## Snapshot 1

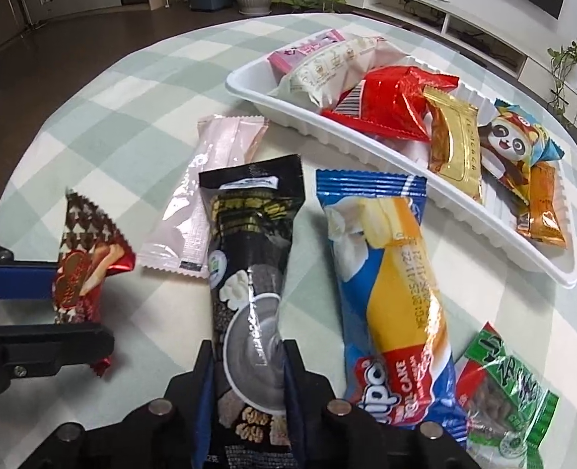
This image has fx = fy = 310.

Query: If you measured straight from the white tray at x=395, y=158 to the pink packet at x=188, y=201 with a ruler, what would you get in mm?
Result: 113 millimetres.
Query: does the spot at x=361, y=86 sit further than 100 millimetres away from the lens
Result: Yes.
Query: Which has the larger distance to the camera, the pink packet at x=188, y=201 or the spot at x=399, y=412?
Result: The pink packet at x=188, y=201.
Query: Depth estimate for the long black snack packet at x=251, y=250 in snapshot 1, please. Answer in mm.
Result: 116 millimetres.
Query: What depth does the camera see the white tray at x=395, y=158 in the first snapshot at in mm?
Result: 159 millimetres.
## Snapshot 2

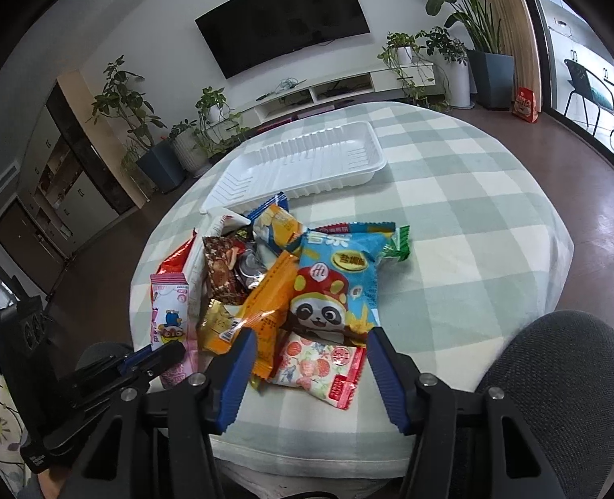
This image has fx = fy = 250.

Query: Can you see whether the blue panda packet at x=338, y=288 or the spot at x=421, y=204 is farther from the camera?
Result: The spot at x=421, y=204.
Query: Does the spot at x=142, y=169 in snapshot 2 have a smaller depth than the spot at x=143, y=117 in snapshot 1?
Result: No.
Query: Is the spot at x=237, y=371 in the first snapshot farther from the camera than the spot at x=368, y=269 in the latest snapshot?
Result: No.
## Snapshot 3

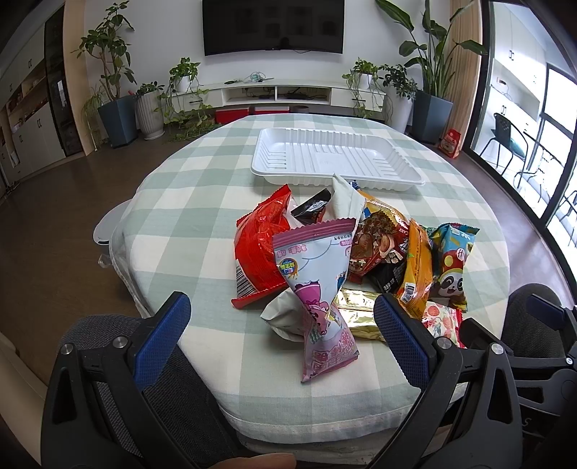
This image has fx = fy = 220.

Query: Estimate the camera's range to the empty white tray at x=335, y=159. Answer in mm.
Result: 397 millimetres.
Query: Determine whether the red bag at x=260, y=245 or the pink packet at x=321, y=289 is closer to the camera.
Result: The pink packet.
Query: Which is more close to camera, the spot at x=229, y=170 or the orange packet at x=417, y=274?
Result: The orange packet at x=417, y=274.
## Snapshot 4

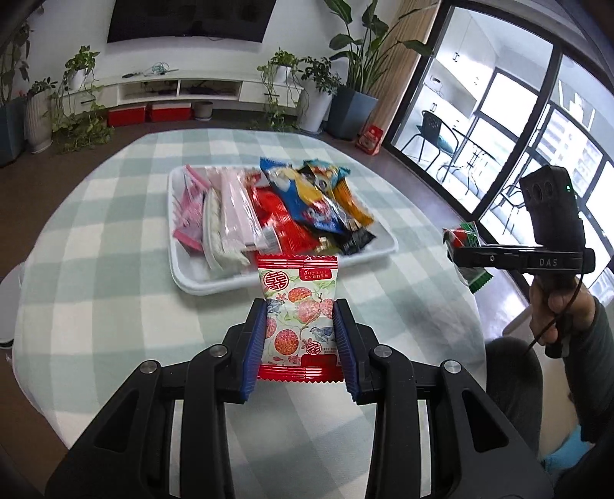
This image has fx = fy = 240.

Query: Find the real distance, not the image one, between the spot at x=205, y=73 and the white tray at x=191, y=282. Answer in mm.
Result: 1985 millimetres.
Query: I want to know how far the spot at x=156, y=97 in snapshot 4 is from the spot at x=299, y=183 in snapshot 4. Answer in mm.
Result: 1840 millimetres.
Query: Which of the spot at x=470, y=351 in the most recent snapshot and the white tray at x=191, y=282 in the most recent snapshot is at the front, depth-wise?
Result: The white tray at x=191, y=282 in the most recent snapshot.
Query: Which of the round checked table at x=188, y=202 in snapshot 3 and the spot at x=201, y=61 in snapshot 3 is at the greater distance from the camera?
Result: The spot at x=201, y=61 in snapshot 3.
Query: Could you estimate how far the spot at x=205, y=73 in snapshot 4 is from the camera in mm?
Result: 1415 millimetres.
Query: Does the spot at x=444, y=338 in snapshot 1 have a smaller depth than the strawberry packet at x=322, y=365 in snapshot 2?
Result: Yes.
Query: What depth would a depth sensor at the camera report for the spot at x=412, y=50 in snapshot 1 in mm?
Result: 356 millimetres.
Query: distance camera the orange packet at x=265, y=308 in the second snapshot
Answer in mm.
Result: 166 millimetres.
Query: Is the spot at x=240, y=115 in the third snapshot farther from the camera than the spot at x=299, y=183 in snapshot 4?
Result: Yes.
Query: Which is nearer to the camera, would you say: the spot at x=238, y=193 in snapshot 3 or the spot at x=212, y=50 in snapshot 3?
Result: The spot at x=238, y=193 in snapshot 3.
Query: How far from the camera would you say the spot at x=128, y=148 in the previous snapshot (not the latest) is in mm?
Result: 1805 millimetres.
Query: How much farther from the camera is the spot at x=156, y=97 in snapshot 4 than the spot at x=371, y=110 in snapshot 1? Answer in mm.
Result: 1128 millimetres.
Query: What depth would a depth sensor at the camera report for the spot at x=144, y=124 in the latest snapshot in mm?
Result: 1425 millimetres.
